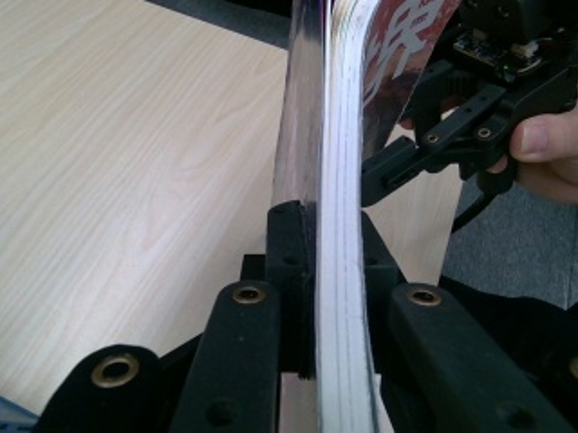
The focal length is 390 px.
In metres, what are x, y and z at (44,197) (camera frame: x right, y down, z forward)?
(-0.225, -0.017, 0.354)

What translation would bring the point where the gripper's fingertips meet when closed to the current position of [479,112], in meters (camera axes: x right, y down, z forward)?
(0.083, -0.057, 0.072)

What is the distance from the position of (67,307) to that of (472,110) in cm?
31.5

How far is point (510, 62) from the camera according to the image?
0.626 feet

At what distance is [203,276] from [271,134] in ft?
0.56

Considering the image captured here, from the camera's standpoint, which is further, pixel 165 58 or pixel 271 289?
pixel 165 58

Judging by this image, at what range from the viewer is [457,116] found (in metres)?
0.19

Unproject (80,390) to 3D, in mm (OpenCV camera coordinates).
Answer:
(-30, 25, 55)

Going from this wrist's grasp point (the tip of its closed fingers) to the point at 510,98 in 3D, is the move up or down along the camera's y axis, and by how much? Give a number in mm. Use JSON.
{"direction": "up", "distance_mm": 63}

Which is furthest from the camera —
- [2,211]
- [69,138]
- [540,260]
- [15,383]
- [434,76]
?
[540,260]

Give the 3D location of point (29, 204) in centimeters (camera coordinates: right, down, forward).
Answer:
(-23.5, -1.1, 34.9)

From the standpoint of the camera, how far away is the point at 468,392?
0.168 ft

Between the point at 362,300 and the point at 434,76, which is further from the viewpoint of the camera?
the point at 434,76

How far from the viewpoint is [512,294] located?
1057 mm

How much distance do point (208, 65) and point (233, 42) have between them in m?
0.05

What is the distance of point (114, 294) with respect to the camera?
12.43 inches

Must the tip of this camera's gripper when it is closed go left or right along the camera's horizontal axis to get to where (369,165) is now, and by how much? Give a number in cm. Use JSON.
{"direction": "right", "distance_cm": 3.1}

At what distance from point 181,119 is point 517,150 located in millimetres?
323

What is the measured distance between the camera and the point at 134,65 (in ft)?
1.47

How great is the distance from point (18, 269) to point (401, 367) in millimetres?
350

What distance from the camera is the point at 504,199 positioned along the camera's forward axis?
1200 millimetres

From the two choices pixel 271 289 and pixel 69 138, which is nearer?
pixel 271 289

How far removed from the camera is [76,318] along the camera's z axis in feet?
1.00

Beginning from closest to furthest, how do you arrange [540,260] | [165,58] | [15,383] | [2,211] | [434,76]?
1. [434,76]
2. [15,383]
3. [2,211]
4. [165,58]
5. [540,260]

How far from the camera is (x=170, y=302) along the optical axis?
317 millimetres

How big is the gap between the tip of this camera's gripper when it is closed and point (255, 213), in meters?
0.25

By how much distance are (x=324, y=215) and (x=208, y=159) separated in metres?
0.33
